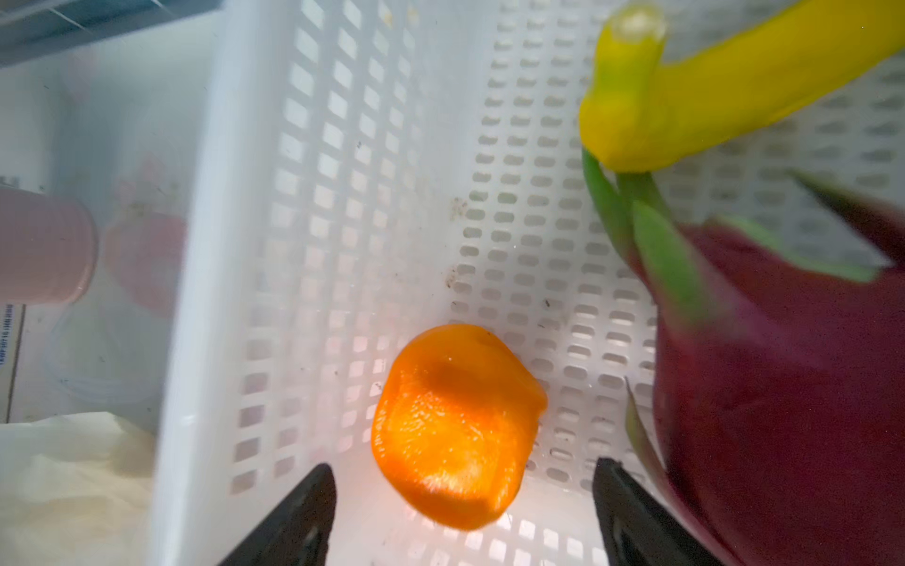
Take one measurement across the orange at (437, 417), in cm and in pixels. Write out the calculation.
Real size ≈ 6.1 cm
Edge pixels: (380, 399), (532, 449)
Size in pixels = √((532 − 380)² + (449 − 399)²) = 160 px
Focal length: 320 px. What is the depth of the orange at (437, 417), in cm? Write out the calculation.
Depth = focal length × real size ÷ size in pixels = 320 × 6.1 ÷ 160 = 12.2 cm
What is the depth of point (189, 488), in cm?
9.4
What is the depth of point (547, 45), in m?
0.165
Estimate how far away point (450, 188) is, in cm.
17.4
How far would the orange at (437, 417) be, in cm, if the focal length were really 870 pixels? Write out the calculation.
Depth = focal length × real size ÷ size in pixels = 870 × 6.1 ÷ 160 = 33.2 cm
